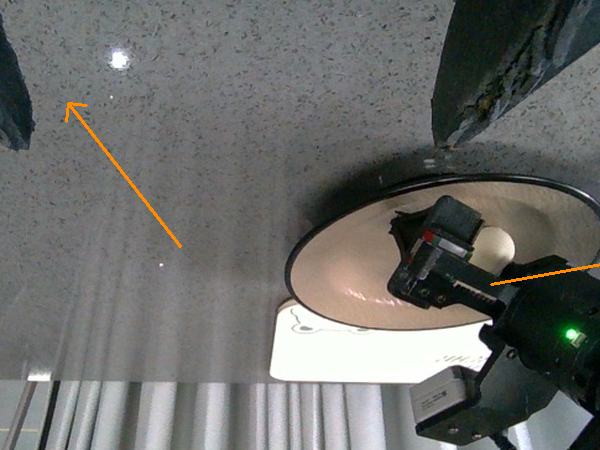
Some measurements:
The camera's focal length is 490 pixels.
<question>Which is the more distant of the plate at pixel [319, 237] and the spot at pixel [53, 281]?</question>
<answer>I'd go with the spot at pixel [53, 281].</answer>
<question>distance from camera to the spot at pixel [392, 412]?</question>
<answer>80.7 centimetres from the camera.</answer>
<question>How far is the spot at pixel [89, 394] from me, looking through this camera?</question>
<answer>About 75.4 centimetres.</answer>
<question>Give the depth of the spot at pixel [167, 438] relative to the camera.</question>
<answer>It's about 74.0 centimetres away.</answer>
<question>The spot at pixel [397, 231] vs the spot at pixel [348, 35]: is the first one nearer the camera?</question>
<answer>Nope</answer>
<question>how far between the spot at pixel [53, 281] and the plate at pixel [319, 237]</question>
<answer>29.7 centimetres or so.</answer>
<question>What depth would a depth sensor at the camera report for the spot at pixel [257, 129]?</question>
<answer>Somewhere near 30.6 centimetres.</answer>
